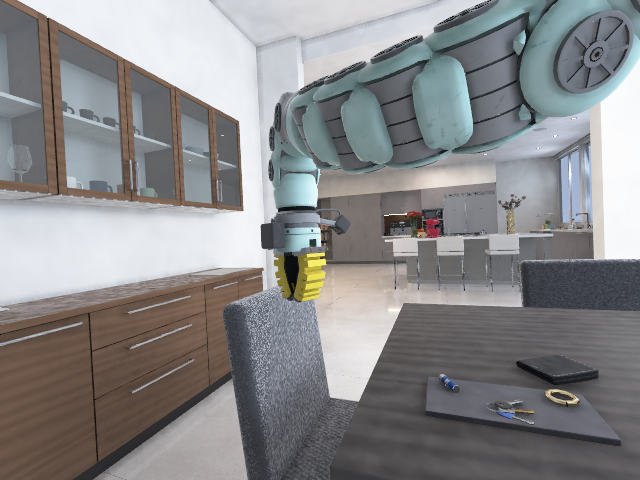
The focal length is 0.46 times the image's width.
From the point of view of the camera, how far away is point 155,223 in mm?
2234

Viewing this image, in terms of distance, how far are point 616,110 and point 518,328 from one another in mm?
2751

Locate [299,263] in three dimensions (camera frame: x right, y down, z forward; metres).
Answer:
(-0.029, 0.034, 0.442)

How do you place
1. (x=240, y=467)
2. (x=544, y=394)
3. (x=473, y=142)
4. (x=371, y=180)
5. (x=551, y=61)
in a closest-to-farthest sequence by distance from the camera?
(x=551, y=61)
(x=473, y=142)
(x=544, y=394)
(x=240, y=467)
(x=371, y=180)

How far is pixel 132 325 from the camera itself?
1546mm

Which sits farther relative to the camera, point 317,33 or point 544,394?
point 317,33

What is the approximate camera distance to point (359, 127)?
9.31 inches

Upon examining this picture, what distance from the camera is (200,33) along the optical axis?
2743 mm

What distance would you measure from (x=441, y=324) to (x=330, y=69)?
3573 mm

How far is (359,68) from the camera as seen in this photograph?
244 mm

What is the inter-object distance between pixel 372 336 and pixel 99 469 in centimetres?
232.7

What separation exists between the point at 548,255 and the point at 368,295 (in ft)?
18.29

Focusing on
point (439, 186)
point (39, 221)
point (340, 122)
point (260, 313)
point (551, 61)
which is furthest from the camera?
point (439, 186)

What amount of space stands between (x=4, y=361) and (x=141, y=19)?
2.27 meters

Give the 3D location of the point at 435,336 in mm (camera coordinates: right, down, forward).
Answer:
(340, 284, 910)

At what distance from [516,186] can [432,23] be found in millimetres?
7960

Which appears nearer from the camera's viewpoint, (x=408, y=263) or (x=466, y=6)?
(x=466, y=6)

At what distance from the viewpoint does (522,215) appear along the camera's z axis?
9.31m

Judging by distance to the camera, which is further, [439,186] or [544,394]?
[439,186]

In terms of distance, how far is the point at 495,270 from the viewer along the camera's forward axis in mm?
5597

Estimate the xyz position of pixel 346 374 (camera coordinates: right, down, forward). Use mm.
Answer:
(200, 1016, 2336)

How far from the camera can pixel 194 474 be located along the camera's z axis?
140.7 centimetres

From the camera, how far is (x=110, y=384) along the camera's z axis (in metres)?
1.43
